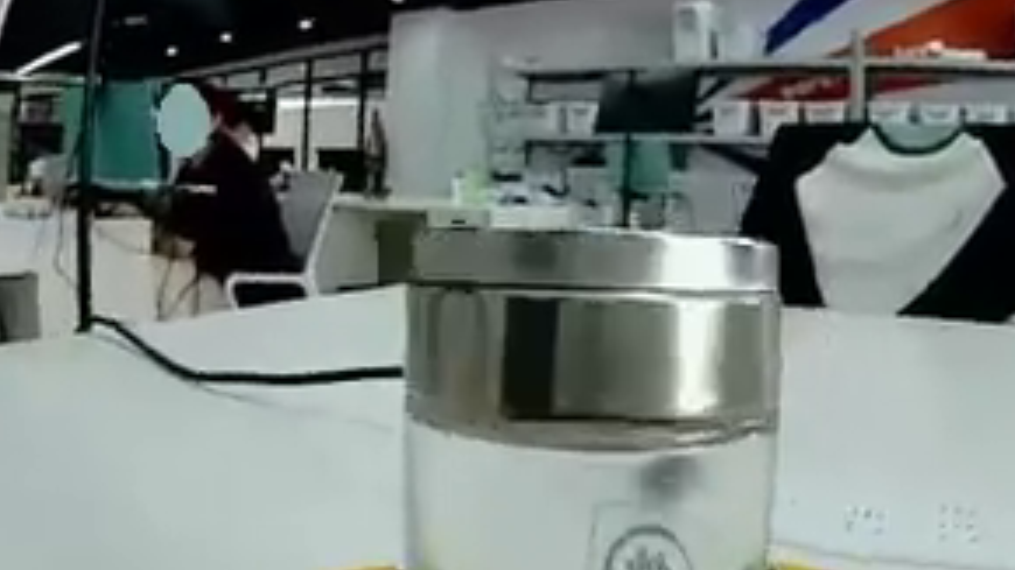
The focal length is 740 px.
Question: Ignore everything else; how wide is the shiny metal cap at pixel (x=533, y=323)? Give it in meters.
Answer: 0.022m

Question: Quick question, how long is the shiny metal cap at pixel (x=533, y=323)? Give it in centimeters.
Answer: 4.7cm

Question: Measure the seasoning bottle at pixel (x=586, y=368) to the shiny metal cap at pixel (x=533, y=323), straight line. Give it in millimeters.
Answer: 8mm

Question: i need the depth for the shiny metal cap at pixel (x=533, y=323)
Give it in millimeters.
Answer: 85mm

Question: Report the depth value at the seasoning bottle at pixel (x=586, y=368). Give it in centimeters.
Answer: 8.4cm

